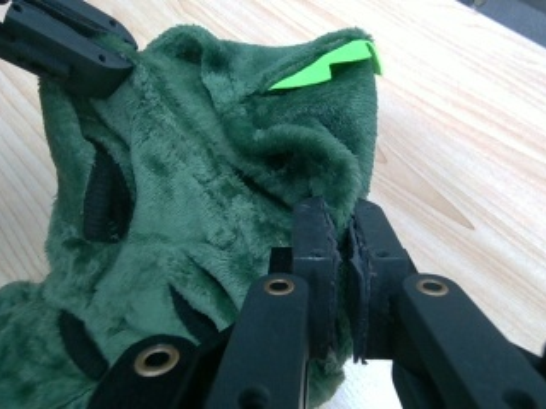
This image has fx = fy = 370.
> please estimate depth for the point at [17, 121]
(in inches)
11.5
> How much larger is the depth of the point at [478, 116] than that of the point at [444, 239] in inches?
1.7
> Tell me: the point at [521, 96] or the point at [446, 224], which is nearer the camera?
point at [446, 224]
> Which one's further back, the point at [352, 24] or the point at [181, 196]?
point at [352, 24]
